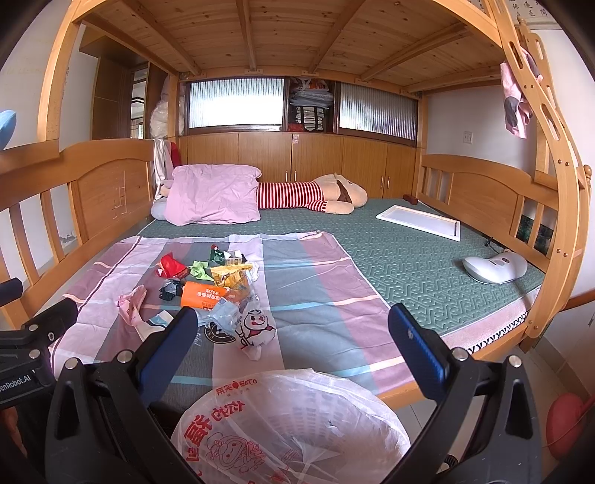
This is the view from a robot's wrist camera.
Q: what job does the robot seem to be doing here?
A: clearing rubbish into a bin
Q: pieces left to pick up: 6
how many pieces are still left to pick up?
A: 6 pieces
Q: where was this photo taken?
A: it's a bedroom with a wooden bunk bed.
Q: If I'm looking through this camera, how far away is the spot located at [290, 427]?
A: 28.8 cm
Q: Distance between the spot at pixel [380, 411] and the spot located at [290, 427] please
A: 17.1 cm
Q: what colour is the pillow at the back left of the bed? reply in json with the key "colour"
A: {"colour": "pink"}
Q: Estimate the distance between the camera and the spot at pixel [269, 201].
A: 127.0 cm
